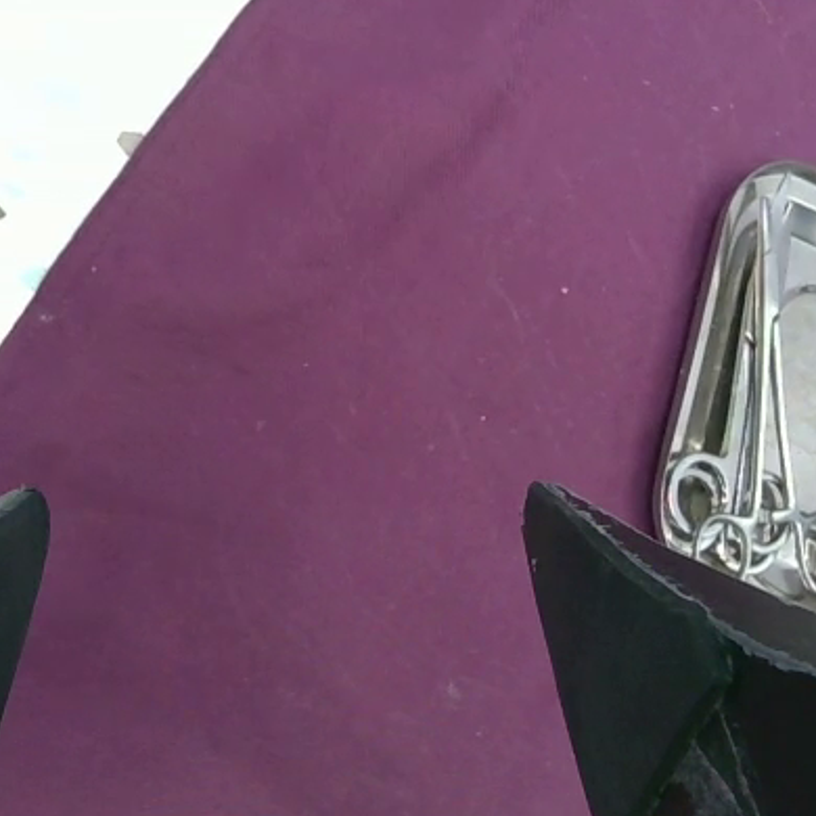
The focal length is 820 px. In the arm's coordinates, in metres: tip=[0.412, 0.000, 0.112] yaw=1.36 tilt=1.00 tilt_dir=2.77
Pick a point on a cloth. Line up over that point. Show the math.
Cloth: at (375, 293)
Going straight down, the gripper lands at: (217, 491)
Error right in the image ≈ 0.048 m
Error up in the image ≈ 0.062 m
Image right, in the arm's axes = (cos(yaw), sin(yaw)) = (cos(1.36), sin(1.36)) = (0.209, 0.978)
Image up, in the arm's axes = (-sin(yaw), cos(yaw)) = (-0.978, 0.209)
Move = error right × image right + error up × image up = 0.048 × (0.209, 0.978) + 0.062 × (-0.978, 0.209) = (-0.051, 0.060) m
Goal = tip + move = (0.412, 0.000) + (-0.051, 0.060) = (0.361, 0.060) m
Length of the move = √((-0.051)² + 0.060²) = 0.079 m
Lined up before the move (within 0.02 m)? 0.079 ≥ 0.02, so no
